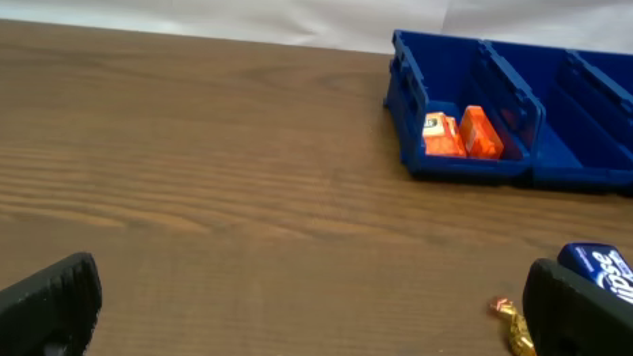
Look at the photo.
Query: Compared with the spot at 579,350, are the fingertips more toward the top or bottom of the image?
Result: The fingertips are closer to the top edge than the spot at 579,350.
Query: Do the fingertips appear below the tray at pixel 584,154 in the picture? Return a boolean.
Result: True.
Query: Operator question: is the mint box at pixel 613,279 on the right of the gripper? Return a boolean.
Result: True
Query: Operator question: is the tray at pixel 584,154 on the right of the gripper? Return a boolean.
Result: True
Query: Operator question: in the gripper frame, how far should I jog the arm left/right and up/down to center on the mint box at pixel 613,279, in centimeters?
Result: Shift 19.6 cm right and 14.8 cm down.
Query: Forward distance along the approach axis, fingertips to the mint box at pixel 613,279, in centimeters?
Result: Estimated 15.5 cm.
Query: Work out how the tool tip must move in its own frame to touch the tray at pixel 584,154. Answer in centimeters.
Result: You'd move 25.9 cm right, 14.8 cm down and 32.0 cm forward.
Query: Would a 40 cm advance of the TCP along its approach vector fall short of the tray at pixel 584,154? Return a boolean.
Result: False
